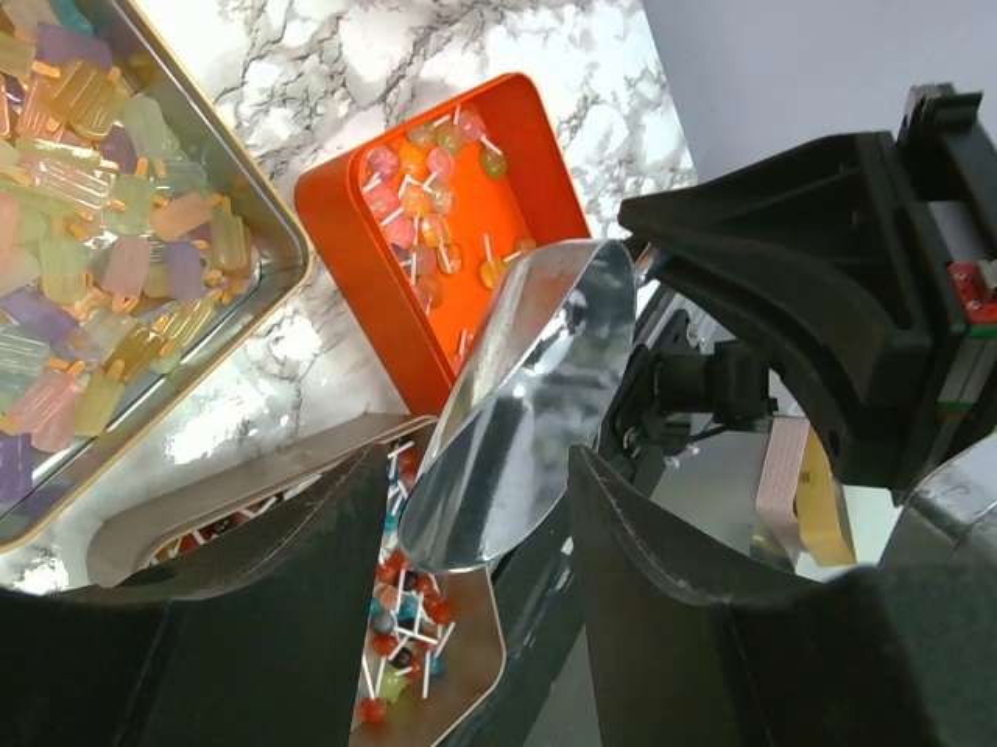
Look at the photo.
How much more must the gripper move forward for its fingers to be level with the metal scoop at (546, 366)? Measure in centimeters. Around 3.5 cm to go.
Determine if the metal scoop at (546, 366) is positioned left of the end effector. no
